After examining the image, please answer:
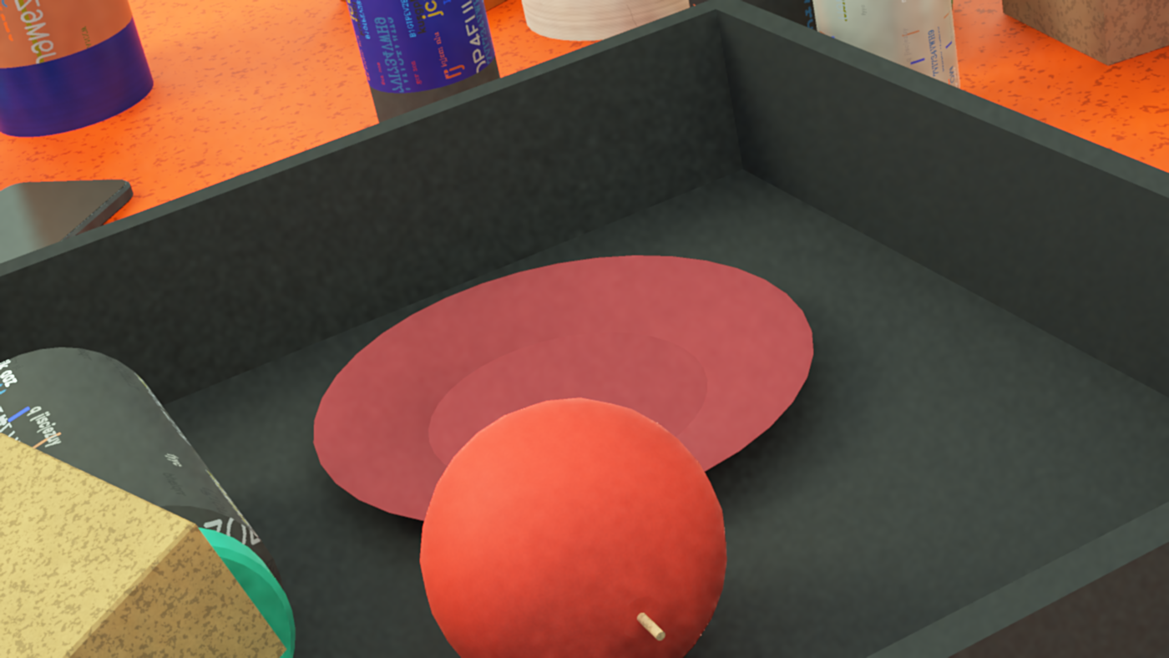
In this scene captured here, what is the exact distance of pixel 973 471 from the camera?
603 millimetres

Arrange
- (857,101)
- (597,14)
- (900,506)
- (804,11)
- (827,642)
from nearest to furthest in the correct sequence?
(827,642), (900,506), (857,101), (804,11), (597,14)

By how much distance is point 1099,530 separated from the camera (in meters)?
0.565

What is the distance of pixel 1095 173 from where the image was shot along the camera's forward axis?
0.607 metres

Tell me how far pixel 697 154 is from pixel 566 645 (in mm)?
355

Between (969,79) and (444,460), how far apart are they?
1.117ft

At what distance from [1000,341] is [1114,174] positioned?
3.42 inches

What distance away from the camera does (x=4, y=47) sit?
101.9 centimetres

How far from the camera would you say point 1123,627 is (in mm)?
441

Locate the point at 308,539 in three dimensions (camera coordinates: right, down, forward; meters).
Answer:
(-0.090, 0.069, 0.642)

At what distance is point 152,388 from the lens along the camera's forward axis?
0.739 meters

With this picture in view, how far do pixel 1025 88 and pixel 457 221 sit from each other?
261 millimetres

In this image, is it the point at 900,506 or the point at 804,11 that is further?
the point at 804,11

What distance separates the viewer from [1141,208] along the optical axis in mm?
593

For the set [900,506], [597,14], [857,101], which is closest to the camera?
[900,506]

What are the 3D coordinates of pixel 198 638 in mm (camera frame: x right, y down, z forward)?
(-88, 70, 446)

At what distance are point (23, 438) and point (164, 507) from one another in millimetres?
72

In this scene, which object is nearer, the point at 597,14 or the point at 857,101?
the point at 857,101

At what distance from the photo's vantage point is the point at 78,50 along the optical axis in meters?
1.026

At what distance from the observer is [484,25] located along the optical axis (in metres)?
0.887

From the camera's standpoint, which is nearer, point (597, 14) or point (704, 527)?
point (704, 527)

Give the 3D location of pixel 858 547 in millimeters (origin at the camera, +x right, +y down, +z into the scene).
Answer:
(81, 65, 580)

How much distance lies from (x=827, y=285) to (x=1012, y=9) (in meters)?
0.263
